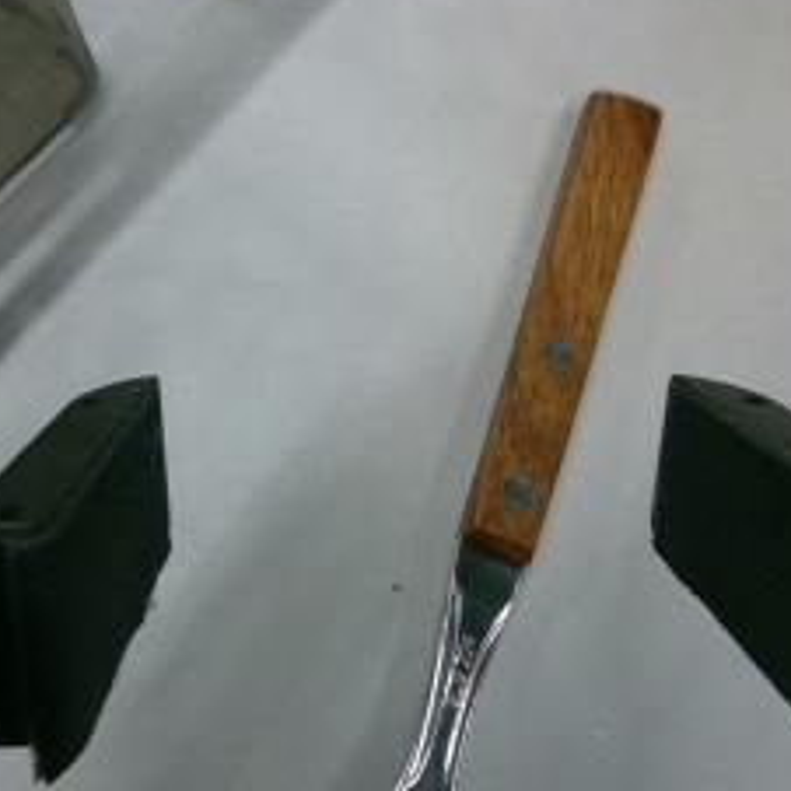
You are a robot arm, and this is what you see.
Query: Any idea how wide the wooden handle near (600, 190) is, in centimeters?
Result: 1.4 centimeters
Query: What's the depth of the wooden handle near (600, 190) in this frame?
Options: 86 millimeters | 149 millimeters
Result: 149 millimeters
